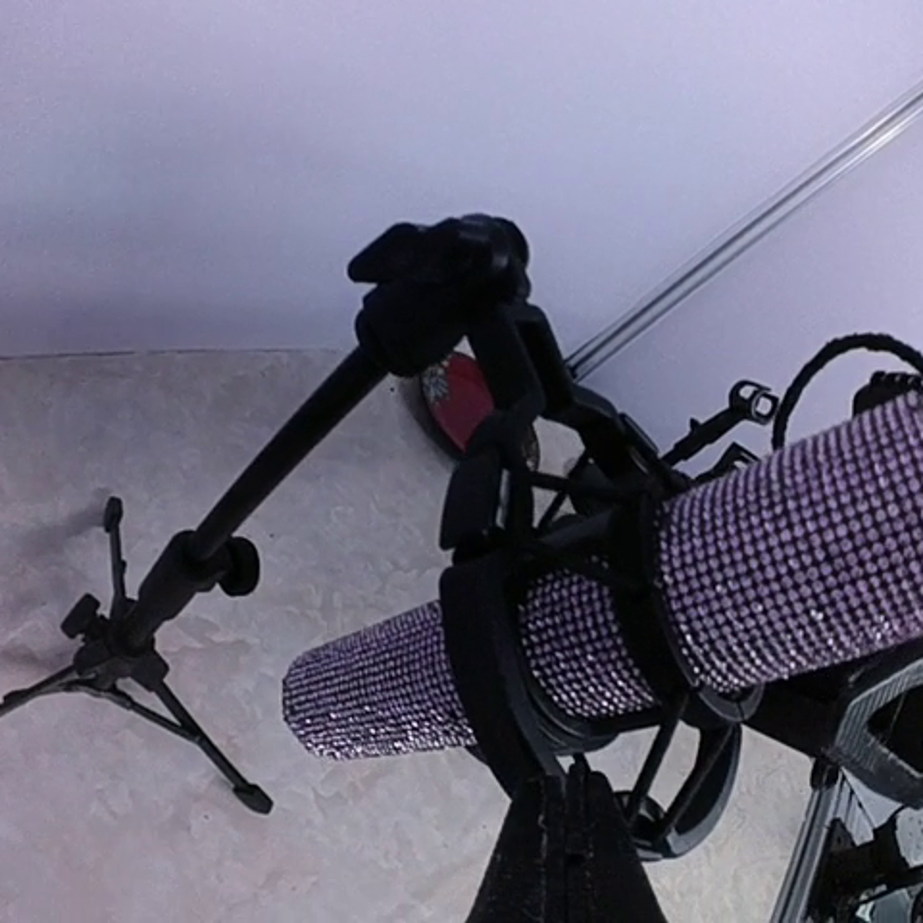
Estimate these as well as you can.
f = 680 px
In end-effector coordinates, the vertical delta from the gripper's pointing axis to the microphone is 2.6 cm up.
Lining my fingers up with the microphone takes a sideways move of 5.8 cm right.
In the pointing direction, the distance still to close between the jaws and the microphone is 3.3 cm.
